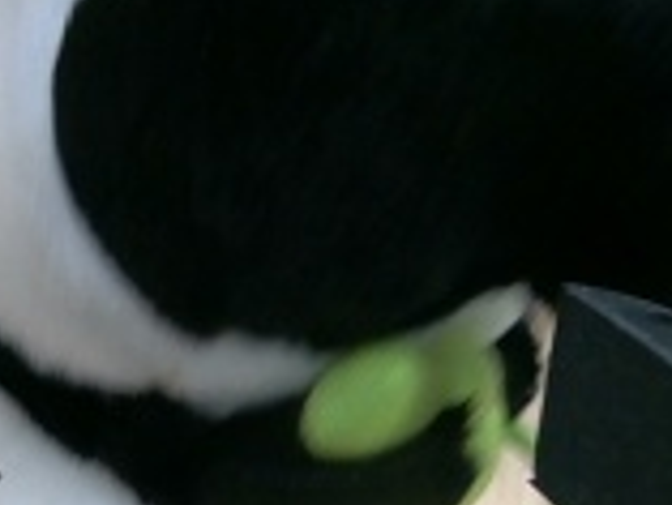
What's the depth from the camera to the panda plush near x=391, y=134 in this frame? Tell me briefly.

Roughly 4.7 inches from the viewpoint.

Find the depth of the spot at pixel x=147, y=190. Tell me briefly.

I'd estimate 4.7 inches.

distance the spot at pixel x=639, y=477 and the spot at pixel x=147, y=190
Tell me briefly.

Just about 2.6 inches.

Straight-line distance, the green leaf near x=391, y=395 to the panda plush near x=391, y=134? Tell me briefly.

I'd say 1.6 inches.

